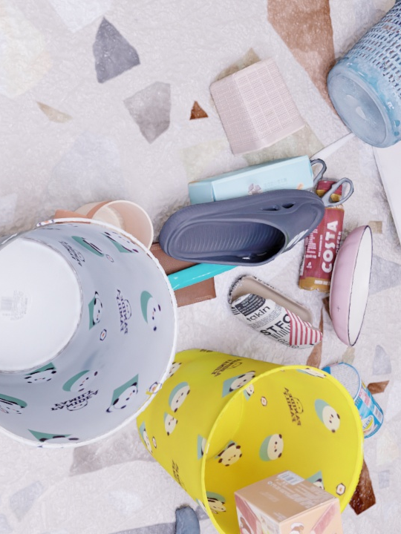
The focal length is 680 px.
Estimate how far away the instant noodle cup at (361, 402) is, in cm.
111.5
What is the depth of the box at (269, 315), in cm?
105.3
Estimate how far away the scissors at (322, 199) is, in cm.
104.8
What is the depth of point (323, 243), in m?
1.05
